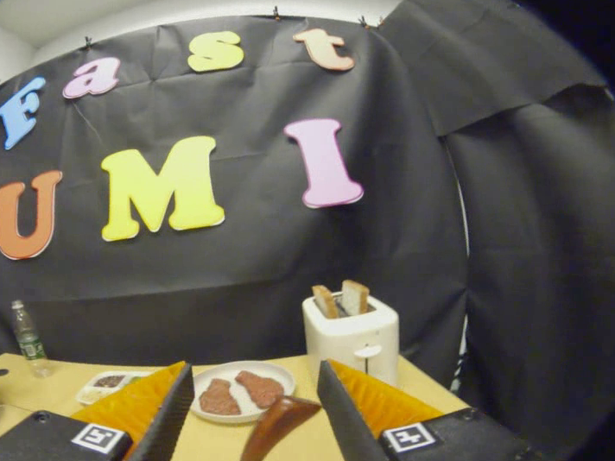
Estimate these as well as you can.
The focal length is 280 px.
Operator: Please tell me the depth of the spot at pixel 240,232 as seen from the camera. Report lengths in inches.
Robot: 27.2 in
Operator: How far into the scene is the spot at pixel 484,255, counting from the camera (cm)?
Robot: 70.7 cm
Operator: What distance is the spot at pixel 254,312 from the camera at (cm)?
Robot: 67.1 cm
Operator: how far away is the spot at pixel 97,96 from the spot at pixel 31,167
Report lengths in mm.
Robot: 362 mm
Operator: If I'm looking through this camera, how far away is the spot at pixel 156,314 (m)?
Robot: 0.616 m
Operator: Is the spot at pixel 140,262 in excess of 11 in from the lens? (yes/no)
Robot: yes
